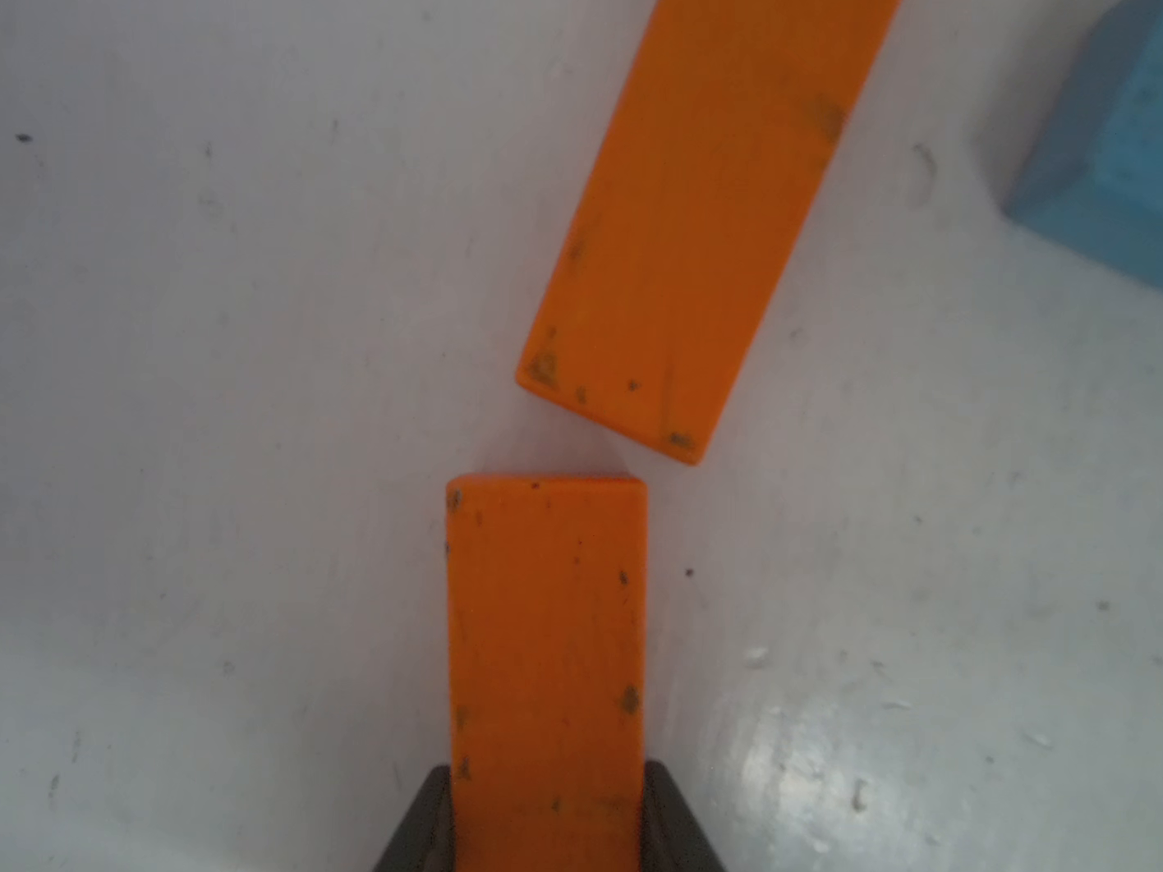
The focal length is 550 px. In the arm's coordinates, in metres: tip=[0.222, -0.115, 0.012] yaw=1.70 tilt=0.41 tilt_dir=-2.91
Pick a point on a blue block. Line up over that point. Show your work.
Blue block: pixel (1152, 139)
Spot straight below the gripper: (520, 782)
Offset right in the picture ≈ 0.078 m
Offset up in the picture ≈ 0.090 m
Picture right, in the arm's axes = (cos(yaw), sin(yaw)) = (cos(1.70), sin(1.70)) = (-0.129, 0.992)
Picture up, in the arm's axes = (-sin(yaw), cos(yaw)) = (-0.992, -0.129)
Move = offset right × picture right + offset up × picture up = 0.078 × (-0.129, 0.992) + 0.090 × (-0.992, -0.129) = (-0.099, 0.066) m
Target = tip + move = (0.222, -0.115) + (-0.099, 0.066) = (0.123, -0.049) m
Distance to move = √((-0.099)² + 0.066²) = 0.119 m
Lined up before moving (within 0.02 m)? 0.119 ≥ 0.02, so no
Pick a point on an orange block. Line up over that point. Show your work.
Orange block: pixel (544, 626)
Spot straight below the gripper: (520, 782)
Offset right in the picture ≈ 0.005 m
Offset up in the picture ≈ 0.031 m
Picture right, in the arm's axes = (cos(yaw), sin(yaw)) = (cos(1.70), sin(1.70)) = (-0.129, 0.992)
Picture up, in the arm's axes = (-sin(yaw), cos(yaw)) = (-0.992, -0.129)
Move = offset right × picture right + offset up × picture up = 0.005 × (-0.129, 0.992) + 0.031 × (-0.992, -0.129) = (-0.031, 0.001) m
Target = tip + move = (0.222, -0.115) + (-0.031, 0.001) = (0.191, -0.114) m
Distance to move = √((-0.031)² + 0.001²) = 0.031 m
Lined up before moving (within 0.02 m)? 0.031 ≥ 0.02, so no
